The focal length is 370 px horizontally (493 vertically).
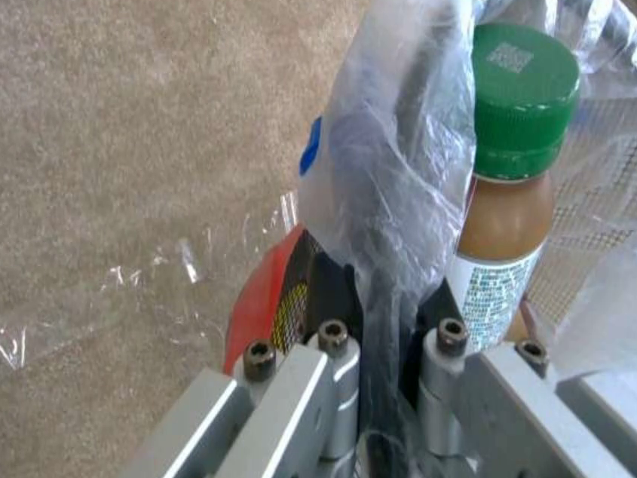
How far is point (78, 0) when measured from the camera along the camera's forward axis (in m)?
0.445

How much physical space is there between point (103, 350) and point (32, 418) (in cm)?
7.4

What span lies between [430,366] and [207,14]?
1.723 ft

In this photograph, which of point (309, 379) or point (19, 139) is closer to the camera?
point (309, 379)

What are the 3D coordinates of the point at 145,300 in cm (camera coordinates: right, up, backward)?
(-19.9, -5.3, -43.0)

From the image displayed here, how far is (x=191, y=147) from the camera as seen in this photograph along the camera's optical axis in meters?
0.480

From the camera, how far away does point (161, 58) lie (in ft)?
1.570

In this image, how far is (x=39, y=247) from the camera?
39.2 cm

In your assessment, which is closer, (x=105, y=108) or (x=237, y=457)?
(x=237, y=457)

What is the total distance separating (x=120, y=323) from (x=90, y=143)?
157 millimetres

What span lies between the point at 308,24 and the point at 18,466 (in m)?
0.555

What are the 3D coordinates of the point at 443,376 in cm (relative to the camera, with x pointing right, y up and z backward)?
(3.3, -2.7, -9.5)

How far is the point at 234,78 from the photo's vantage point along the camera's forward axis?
52.2cm

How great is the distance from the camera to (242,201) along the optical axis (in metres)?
0.501

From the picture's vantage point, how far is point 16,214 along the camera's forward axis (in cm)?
38.8

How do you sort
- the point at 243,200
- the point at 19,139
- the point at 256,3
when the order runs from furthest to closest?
the point at 256,3, the point at 243,200, the point at 19,139

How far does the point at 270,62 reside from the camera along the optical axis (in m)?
0.552

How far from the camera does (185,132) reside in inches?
18.85

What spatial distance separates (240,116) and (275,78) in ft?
0.250

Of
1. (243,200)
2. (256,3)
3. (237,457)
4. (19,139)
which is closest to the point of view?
(237,457)

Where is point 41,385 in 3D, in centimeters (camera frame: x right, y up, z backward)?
(-27.8, -11.1, -37.8)

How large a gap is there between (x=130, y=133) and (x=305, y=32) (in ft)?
0.956

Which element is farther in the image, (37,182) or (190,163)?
(190,163)
